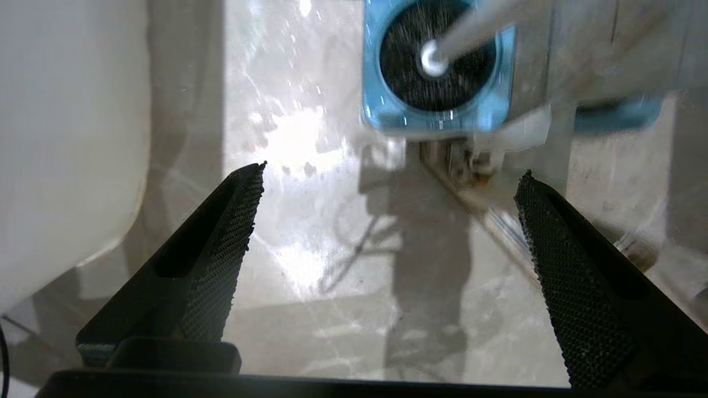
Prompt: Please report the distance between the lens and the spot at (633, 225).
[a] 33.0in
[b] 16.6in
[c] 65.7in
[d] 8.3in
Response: [b]

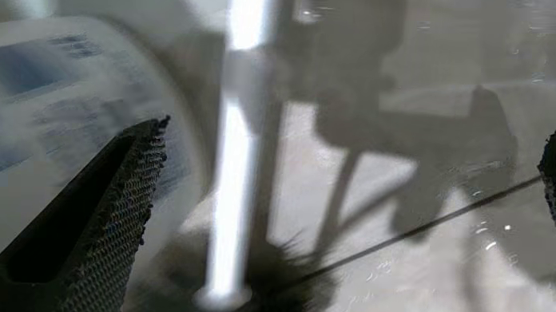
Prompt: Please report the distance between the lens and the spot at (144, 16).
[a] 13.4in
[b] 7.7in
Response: [b]

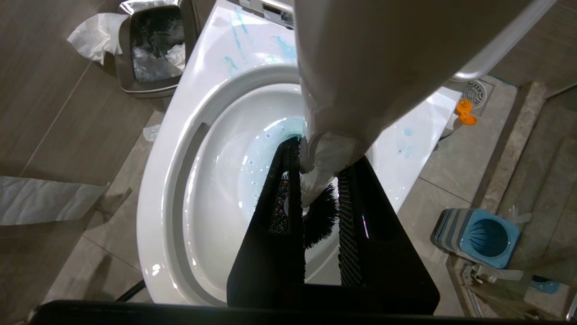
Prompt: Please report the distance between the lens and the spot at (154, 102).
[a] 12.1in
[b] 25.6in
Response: [b]

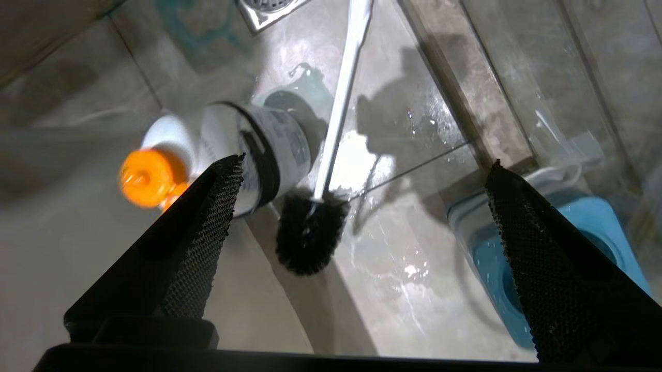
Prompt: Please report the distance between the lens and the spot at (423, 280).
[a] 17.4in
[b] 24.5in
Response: [a]

